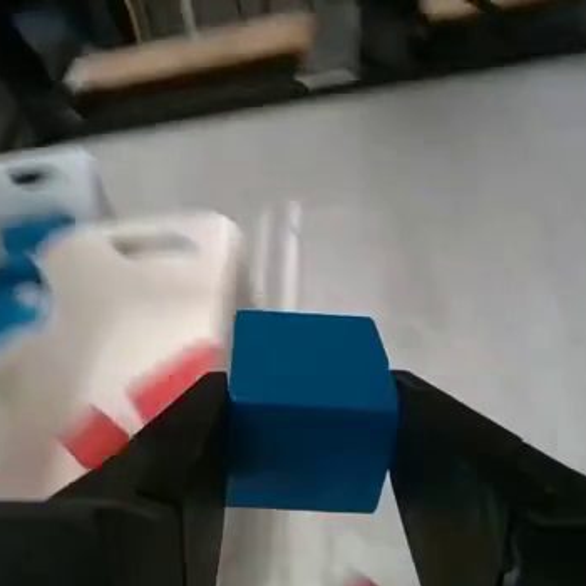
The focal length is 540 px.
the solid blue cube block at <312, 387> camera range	0.094 meters.
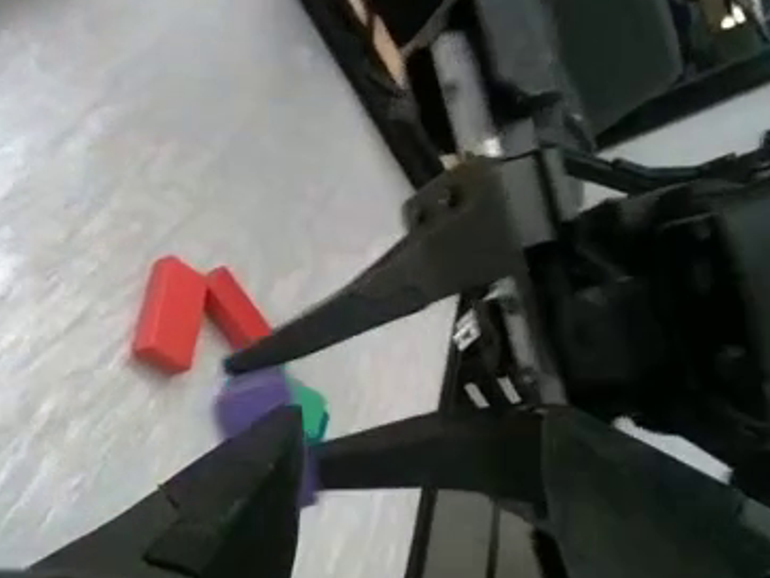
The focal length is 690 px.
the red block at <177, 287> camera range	0.379 meters.
